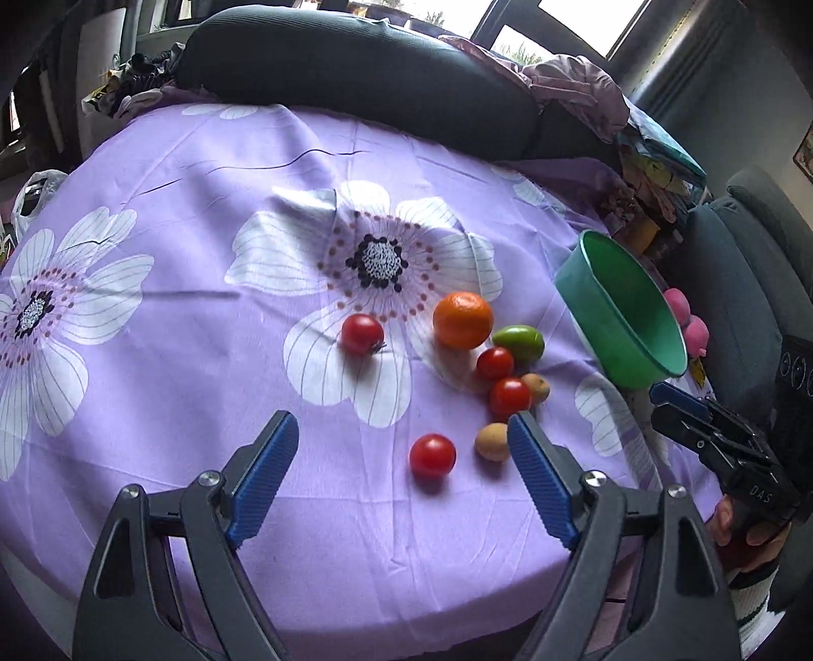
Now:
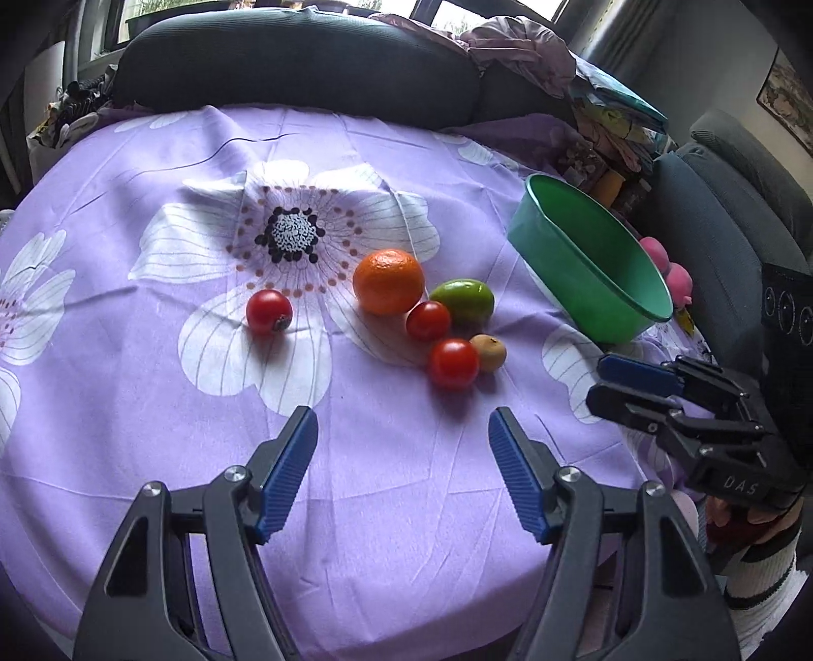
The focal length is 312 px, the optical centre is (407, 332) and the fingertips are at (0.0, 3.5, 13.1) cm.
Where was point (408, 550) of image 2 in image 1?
[467, 541]
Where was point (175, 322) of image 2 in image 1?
[279, 334]
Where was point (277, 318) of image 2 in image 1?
[373, 343]
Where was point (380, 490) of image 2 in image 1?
[446, 494]
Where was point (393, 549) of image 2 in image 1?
[455, 540]
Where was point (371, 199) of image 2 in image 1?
[448, 238]
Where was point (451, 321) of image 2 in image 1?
[513, 365]
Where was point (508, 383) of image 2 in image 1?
[546, 415]
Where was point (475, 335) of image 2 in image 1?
[526, 373]
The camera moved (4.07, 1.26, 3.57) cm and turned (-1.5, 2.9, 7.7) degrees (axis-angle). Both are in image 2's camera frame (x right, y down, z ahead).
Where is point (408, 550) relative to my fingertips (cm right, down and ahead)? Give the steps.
Same point in image 1: (467, 541)
Lens distortion: too large to triangulate
Depth ≈ 11.3 cm
Right of the camera ≈ 0.0 cm
Down from the camera ≈ 9.6 cm
Offset = (right, down, depth) - fingertips = (0.0, 9.6, 11.3) - (0.0, 3.5, 13.1) = (0.0, 6.1, -1.8) cm
Between the fingers? no
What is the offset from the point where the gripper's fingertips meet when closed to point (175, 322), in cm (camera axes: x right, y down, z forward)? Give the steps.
Same point in image 1: (279, 334)
Lens distortion: too large to triangulate
Depth ≈ 13.2 cm
Right of the camera ≈ -12.3 cm
Down from the camera ≈ -0.5 cm
Offset = (right, down, depth) - fingertips = (-12.3, -0.5, 13.2) - (0.0, 3.5, 13.1) = (-12.3, -4.0, 0.1) cm
Between the fingers? no
